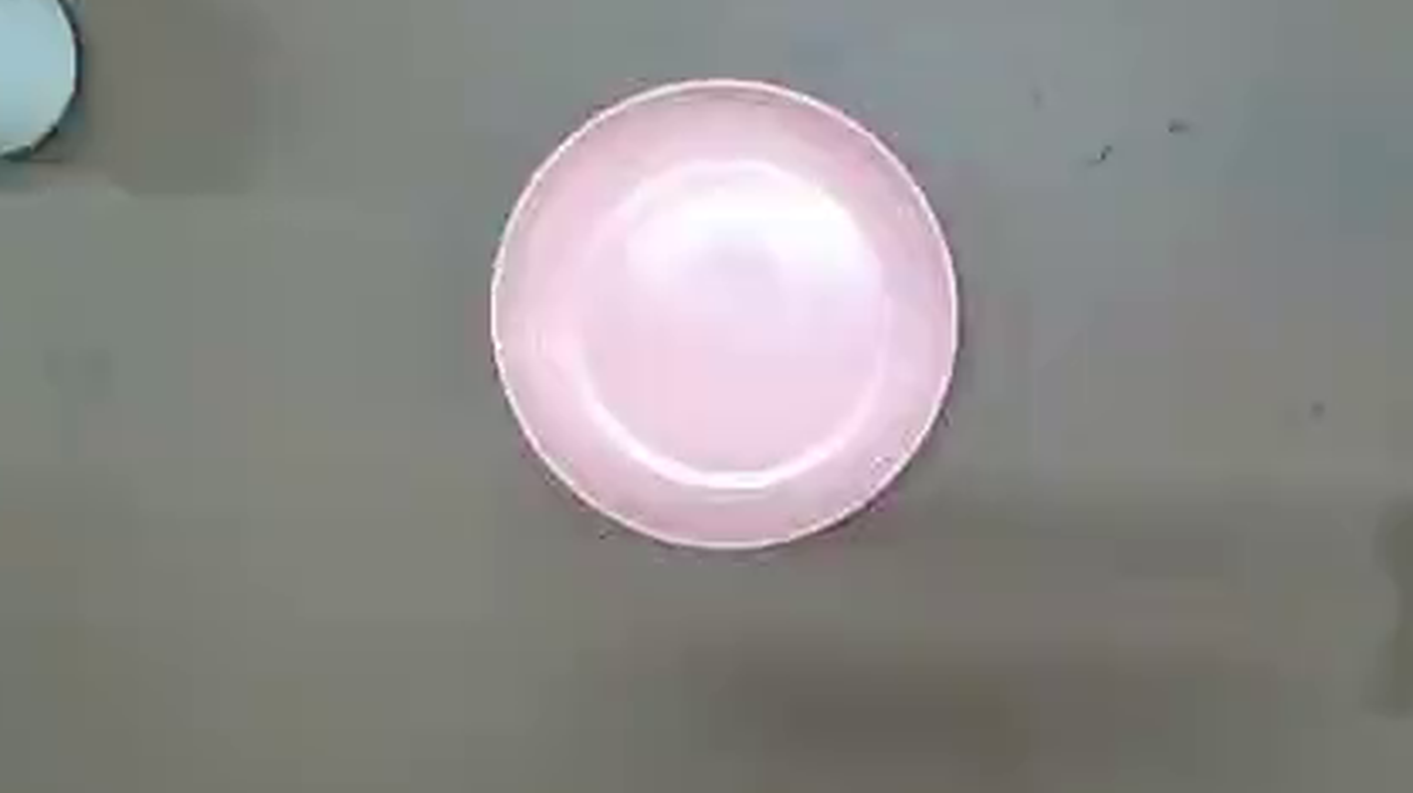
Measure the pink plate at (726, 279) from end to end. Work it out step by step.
True span ≈ 19.8 cm
Opposite edges: (725, 83), (725, 547)
Span in the image = 547 - 83 = 464 px
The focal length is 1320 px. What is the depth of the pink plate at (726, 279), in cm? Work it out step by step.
Depth = focal length × true span / span in the image = 1320 × 19.8 / 464 = 56.3 cm
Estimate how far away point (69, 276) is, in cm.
58.6
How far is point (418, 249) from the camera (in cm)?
57.9
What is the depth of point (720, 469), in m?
0.58
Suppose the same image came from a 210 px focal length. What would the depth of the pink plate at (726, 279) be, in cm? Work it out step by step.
Depth = focal length × true span / span in the image = 210 × 19.8 / 464 = 9.0 cm
